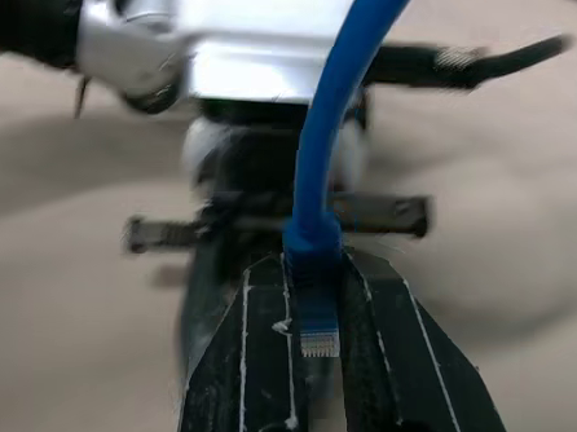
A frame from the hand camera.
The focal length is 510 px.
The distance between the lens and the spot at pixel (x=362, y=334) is 7 centimeters.
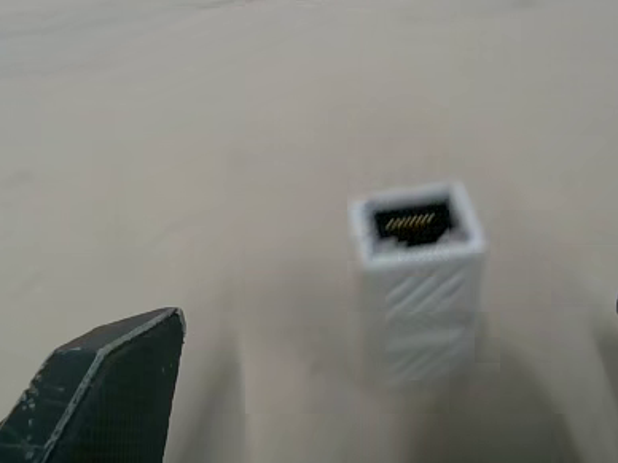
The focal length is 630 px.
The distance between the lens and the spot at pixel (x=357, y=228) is 11 centimeters.
